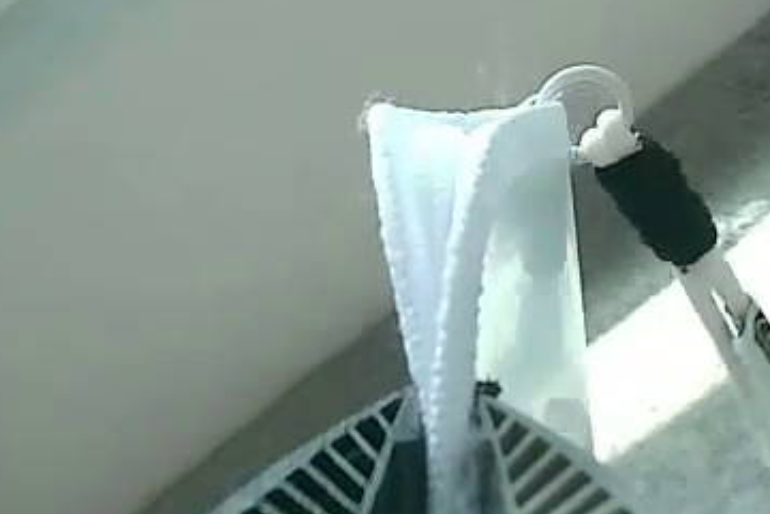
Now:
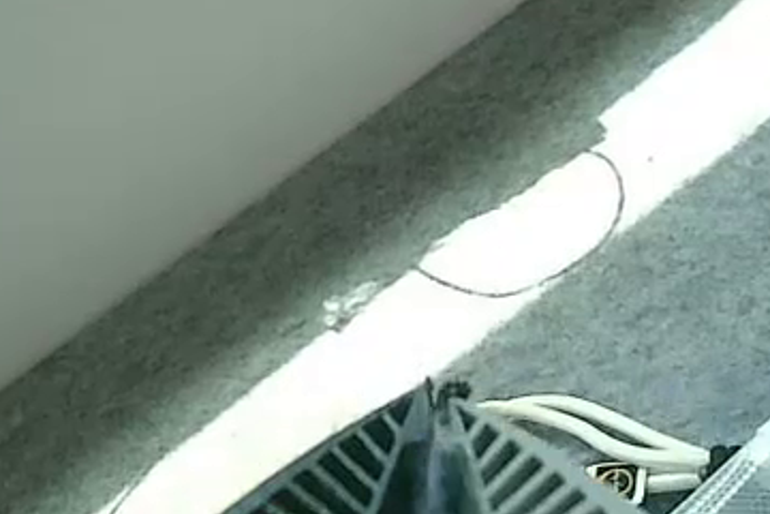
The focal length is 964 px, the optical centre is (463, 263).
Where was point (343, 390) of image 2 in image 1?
hidden
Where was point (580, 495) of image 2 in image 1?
on the gripper
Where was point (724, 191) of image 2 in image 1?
out of view
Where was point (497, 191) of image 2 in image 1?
out of view
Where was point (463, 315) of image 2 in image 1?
out of view
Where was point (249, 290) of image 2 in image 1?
hidden
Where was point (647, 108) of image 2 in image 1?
out of view
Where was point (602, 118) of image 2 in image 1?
out of view
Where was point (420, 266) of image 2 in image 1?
out of view
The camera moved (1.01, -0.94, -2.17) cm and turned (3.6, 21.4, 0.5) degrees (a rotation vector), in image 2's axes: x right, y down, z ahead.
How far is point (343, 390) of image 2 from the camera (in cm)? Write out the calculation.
In image 1: hidden, so can't triangulate
Estimated depth ≈ 40.2 cm
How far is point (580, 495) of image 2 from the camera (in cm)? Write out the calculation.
In image 1: it moves with the camera, so can't triangulate
Estimated depth ≈ 10.7 cm
